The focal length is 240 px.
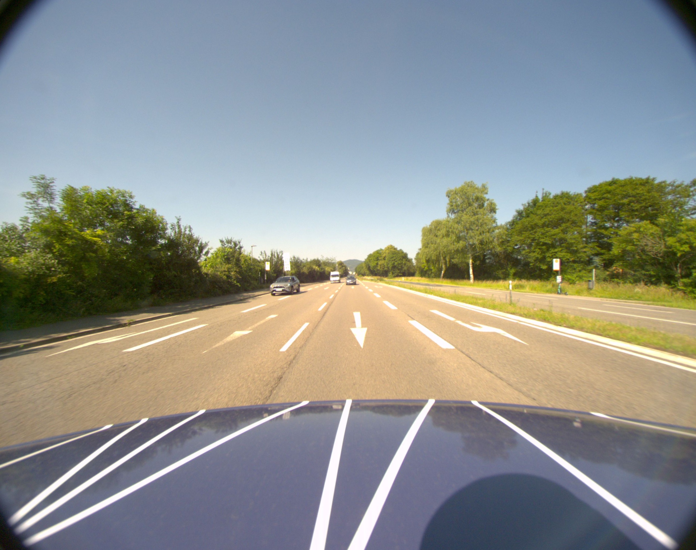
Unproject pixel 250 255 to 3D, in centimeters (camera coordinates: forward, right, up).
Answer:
(3151, -1276, 284)

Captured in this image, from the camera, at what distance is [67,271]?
9.78 meters

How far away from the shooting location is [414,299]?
16194 millimetres

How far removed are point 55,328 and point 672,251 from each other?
128 feet

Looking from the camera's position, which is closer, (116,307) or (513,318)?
(513,318)

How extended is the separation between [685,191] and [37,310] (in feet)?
155

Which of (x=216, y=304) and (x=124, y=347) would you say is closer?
(x=124, y=347)

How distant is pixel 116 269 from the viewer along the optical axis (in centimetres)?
1170

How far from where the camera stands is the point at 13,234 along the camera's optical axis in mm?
10116

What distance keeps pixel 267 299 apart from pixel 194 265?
17.9 ft

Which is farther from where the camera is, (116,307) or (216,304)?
(216,304)

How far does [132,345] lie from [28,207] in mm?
7891

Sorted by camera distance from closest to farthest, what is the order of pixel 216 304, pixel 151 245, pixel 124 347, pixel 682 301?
1. pixel 124 347
2. pixel 151 245
3. pixel 216 304
4. pixel 682 301

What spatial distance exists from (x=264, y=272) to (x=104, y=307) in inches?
896

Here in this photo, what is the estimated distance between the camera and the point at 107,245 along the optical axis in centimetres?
1179

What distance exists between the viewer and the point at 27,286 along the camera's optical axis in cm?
813

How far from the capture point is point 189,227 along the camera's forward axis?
1585 cm

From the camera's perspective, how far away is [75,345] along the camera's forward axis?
6931mm

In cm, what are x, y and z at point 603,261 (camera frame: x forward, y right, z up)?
(3369, 3502, 217)

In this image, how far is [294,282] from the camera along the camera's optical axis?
22.2m

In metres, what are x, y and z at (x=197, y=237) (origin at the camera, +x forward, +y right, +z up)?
(18.11, -11.23, 2.95)

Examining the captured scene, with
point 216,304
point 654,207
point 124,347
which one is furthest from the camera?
point 654,207

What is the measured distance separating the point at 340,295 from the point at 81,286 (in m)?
14.4
